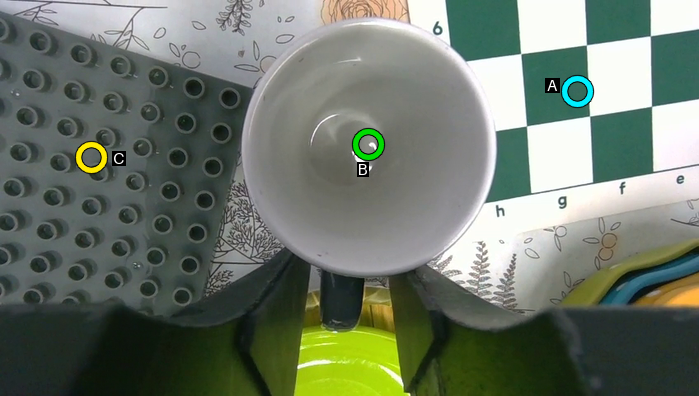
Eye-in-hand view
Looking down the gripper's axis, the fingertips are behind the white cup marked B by 0.027 m.
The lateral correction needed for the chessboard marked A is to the right.
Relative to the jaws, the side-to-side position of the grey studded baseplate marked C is 0.115 m left.
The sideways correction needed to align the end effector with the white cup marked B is 0.009 m right.
